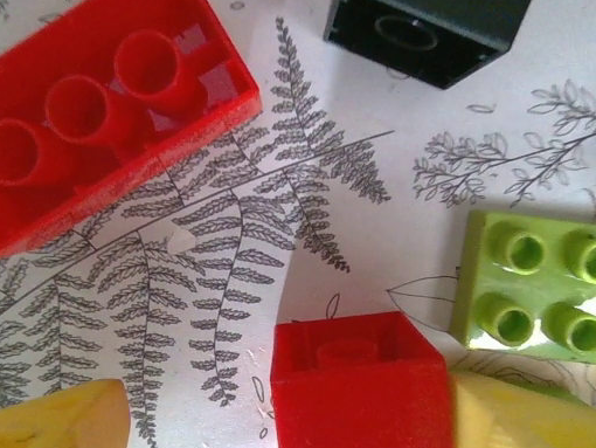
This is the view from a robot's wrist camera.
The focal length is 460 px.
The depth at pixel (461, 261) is 11.2 cm.
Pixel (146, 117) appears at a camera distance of 9.7 cm.
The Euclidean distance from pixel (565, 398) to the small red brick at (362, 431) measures 6.0 cm.
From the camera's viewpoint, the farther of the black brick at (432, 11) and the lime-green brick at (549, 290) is the lime-green brick.
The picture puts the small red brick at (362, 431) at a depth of 8.2 cm.
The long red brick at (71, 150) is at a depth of 9.4 cm.
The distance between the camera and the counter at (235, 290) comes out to 11.1 cm.
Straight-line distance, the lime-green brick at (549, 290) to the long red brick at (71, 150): 10.9 cm.
